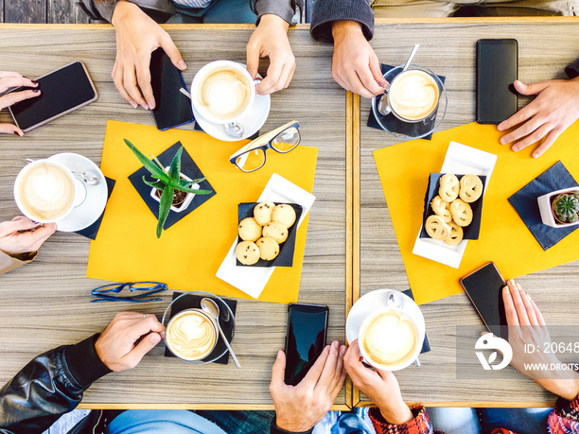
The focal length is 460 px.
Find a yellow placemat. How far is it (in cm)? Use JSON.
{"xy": [497, 206], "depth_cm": 82.6}
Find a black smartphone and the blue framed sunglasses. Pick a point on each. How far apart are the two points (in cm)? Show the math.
Black smartphone: at (55, 96), depth ≈ 83.9 cm
Blue framed sunglasses: at (131, 287), depth ≈ 81.2 cm
Offset in the image plane ≈ 37.9 cm
Depth offset = 83.9 − 81.2 = 2.7 cm
Total distance = √(offset in the image plane² + depth offset²) = √(37.9² + 2.7²) = 38.0 cm
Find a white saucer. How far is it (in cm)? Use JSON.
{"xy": [377, 303], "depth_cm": 80.8}
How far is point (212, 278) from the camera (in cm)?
82.8
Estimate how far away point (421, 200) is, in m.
0.826
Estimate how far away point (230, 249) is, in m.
0.828
